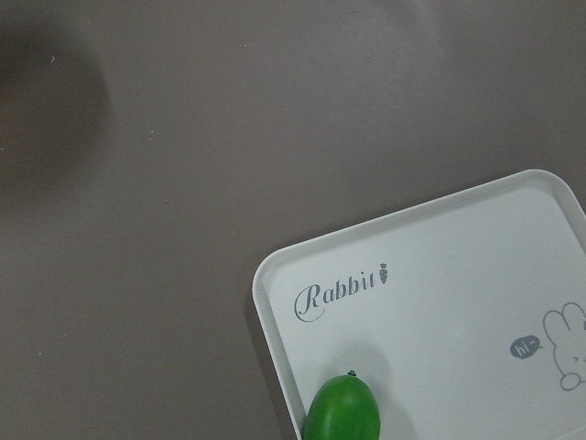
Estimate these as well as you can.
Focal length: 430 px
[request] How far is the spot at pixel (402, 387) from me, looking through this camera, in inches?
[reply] Close to 13.2 inches.
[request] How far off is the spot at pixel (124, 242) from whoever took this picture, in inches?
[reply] About 13.9 inches from the camera.
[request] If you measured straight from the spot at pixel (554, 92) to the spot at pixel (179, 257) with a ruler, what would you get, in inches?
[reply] Around 16.0 inches.
